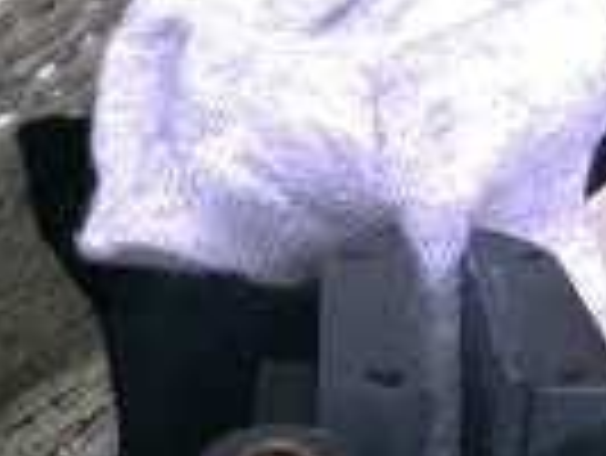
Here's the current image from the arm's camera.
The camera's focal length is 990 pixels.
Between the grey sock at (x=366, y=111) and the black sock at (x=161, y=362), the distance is 9.1 centimeters.
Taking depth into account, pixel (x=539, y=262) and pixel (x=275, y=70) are 4.8 centimeters apart.
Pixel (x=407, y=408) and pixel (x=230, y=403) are 11.4 centimeters apart.
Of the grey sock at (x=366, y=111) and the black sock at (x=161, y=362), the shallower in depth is the grey sock.
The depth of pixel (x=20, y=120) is 21.8 centimeters.
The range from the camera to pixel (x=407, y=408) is 8.4 centimeters.
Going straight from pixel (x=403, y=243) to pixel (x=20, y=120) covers 12.3 centimeters.
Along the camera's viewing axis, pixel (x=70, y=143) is 21.9 centimeters out.
